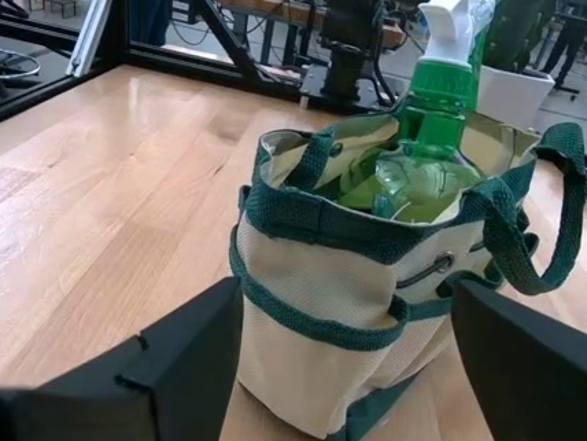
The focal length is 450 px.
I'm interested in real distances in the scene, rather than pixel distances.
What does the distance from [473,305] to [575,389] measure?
30 millimetres

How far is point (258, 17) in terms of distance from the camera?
1833 millimetres

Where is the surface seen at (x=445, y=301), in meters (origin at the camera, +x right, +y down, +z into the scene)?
(0.062, 0.033, 0.179)

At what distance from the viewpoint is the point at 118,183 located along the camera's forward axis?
1.336 ft

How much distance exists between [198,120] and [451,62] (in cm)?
43.3

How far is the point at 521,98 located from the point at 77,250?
47.8 centimetres

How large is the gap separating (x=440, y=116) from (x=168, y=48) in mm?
679

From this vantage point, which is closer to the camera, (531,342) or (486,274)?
(531,342)

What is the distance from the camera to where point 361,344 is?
0.540 feet

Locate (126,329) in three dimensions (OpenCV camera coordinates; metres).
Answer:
(-0.098, 0.064, 0.267)

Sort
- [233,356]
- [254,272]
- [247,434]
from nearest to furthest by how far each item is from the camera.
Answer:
[233,356], [254,272], [247,434]

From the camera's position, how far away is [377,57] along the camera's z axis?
66.6cm

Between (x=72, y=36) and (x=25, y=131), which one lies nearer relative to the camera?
(x=25, y=131)

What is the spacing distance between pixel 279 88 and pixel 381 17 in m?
0.185

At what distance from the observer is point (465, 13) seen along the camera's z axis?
174 mm

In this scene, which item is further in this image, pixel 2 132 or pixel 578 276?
pixel 2 132

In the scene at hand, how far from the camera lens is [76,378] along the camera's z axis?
6.2 centimetres

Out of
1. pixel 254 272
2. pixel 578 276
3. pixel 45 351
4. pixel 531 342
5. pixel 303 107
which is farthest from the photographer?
pixel 303 107

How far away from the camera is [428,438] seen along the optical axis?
0.785 feet

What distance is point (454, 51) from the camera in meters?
0.182

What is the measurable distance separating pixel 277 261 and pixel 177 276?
0.566ft

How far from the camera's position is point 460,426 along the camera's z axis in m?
0.249

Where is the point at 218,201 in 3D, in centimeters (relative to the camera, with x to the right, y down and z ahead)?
(-6.8, -1.8, 41.1)
